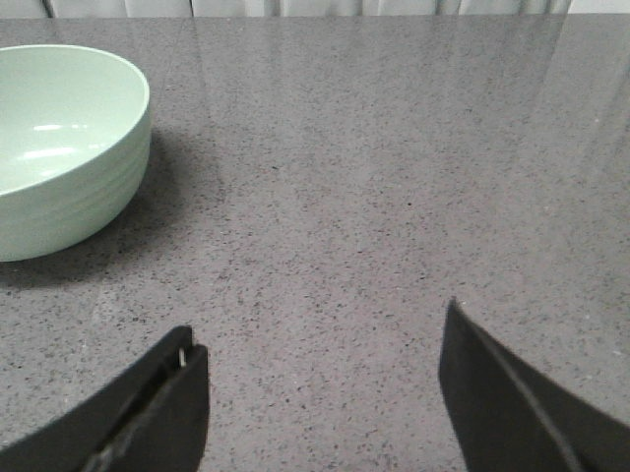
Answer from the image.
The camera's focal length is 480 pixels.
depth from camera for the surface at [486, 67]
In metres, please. 0.597 metres
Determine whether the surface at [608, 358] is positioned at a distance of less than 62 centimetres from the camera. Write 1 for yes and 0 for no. 1
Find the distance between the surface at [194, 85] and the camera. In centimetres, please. 55.2 centimetres
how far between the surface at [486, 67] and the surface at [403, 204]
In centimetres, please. 28.9 centimetres
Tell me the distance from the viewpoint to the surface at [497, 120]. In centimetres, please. 51.0 centimetres
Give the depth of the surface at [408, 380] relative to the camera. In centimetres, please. 29.4 centimetres
